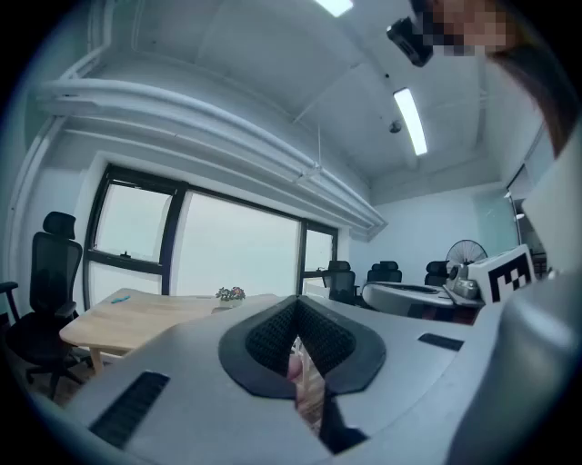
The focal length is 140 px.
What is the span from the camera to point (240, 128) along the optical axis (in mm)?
792

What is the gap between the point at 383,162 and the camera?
2.465 metres

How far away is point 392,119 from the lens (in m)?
1.492

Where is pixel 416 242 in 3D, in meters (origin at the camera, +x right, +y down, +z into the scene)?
(2.430, 0.220, 2.141)

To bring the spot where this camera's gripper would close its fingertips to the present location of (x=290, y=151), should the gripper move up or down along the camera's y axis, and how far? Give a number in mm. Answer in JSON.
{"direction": "up", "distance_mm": 712}

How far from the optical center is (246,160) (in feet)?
3.872

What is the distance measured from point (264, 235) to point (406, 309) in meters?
1.717

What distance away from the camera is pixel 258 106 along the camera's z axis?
1.379m

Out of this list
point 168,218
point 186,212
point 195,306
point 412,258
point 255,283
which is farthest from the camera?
point 412,258

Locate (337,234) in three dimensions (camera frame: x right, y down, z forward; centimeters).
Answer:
(87.5, 7.6, 258.5)

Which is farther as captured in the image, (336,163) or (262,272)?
(336,163)

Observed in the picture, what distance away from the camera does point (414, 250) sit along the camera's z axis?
7.086 feet

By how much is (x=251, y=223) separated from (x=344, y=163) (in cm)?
216.2

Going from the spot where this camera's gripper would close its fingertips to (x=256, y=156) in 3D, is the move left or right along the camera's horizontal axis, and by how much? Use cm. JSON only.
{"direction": "left", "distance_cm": 32.1}

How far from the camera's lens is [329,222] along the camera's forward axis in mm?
2205

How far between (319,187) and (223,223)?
3.892 feet

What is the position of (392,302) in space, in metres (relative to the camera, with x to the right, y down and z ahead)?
(0.109, 0.079, 0.120)

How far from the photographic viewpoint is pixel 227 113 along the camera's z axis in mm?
702

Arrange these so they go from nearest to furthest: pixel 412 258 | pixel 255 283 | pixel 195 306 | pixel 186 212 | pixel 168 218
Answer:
1. pixel 195 306
2. pixel 168 218
3. pixel 186 212
4. pixel 255 283
5. pixel 412 258

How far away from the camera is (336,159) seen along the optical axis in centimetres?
229.9

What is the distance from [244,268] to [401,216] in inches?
122.83

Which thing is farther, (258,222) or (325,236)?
(325,236)

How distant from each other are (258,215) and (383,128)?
2.464 m

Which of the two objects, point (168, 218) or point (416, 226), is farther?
point (416, 226)

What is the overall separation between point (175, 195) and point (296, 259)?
170.8cm

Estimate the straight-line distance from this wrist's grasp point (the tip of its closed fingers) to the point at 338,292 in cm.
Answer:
197.3

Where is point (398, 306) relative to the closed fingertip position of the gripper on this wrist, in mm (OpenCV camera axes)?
(105, 28, 4)
